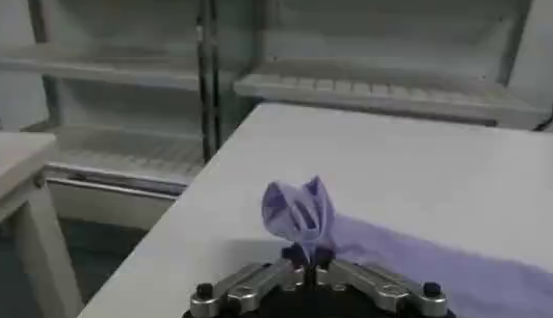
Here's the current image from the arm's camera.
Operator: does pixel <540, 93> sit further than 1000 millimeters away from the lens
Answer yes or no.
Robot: Yes.
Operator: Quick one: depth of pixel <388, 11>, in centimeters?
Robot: 123 centimeters.
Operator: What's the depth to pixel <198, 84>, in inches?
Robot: 41 inches.
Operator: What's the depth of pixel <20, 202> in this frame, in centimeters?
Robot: 43 centimeters.
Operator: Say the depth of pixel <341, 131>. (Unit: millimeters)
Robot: 563 millimeters.
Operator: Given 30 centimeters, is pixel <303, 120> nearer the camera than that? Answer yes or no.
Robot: No.
